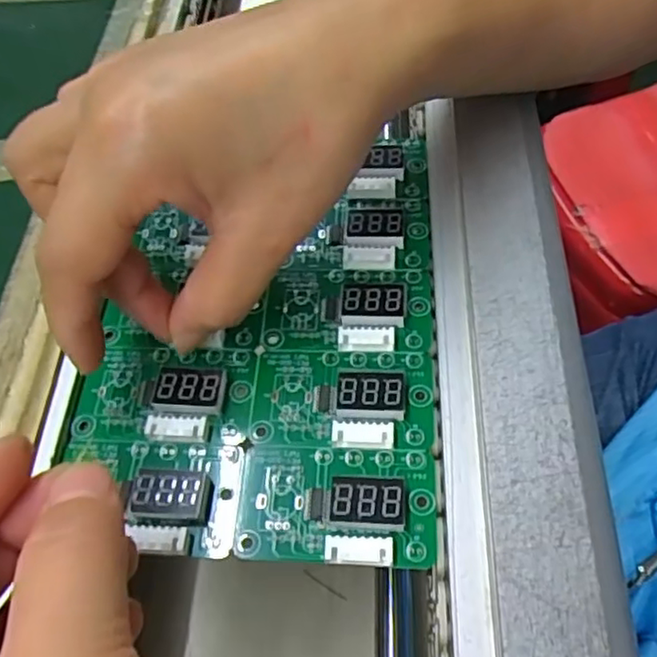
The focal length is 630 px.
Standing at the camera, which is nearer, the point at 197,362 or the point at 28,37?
the point at 197,362

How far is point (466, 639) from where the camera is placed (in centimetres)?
17.3

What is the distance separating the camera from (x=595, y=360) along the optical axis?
0.40 m

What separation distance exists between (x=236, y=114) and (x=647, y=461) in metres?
0.27

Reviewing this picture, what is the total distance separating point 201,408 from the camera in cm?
21.4

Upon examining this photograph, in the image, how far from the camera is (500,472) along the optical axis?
189 millimetres

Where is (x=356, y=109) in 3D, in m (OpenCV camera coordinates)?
(0.008, -0.062, 0.178)

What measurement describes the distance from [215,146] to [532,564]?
143 mm

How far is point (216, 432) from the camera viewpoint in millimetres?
215

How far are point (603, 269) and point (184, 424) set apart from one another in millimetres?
536

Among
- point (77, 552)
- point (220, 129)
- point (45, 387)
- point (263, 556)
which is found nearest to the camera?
point (77, 552)

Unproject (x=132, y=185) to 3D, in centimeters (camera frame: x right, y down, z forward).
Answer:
(-5.1, -3.7, 16.3)

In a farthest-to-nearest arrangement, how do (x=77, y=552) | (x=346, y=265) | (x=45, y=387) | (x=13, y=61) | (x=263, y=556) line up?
(x=13, y=61) > (x=346, y=265) > (x=45, y=387) > (x=263, y=556) > (x=77, y=552)

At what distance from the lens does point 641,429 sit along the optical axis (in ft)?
1.10

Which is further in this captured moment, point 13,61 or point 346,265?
point 13,61

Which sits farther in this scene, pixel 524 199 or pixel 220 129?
pixel 524 199

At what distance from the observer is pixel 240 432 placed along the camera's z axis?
0.703 feet

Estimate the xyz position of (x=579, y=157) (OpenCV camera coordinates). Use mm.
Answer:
(258, -176, 645)

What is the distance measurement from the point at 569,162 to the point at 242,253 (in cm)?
55.0

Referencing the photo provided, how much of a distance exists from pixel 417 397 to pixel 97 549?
0.12 m

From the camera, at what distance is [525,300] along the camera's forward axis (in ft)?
0.72

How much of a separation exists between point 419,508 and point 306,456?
1.57 inches

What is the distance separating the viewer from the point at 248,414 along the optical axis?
0.22 m
